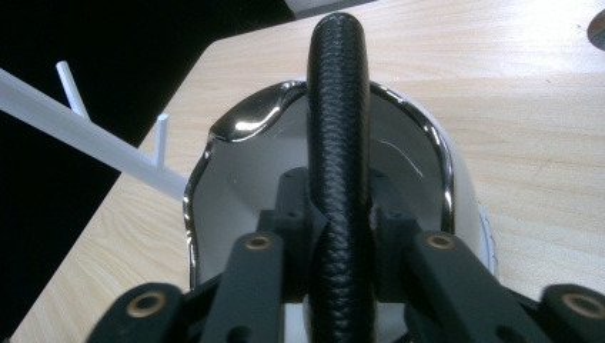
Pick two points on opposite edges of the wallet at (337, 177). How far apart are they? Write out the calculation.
Actual size ≈ 1.7 cm
Edges: (308, 178), (368, 177)
Size in the image = √((368 - 308)² + (178 - 177)²) = 60 px
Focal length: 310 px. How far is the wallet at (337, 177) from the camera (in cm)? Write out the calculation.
Depth = focal length · actual size / size in the image = 310 · 1.7 / 60 = 8.8 cm
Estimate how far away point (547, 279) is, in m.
0.15
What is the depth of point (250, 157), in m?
0.17
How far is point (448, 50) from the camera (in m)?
0.26
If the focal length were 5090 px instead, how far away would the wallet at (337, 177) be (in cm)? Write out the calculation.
Depth = focal length · actual size / size in the image = 5090 · 1.7 / 60 = 144.2 cm
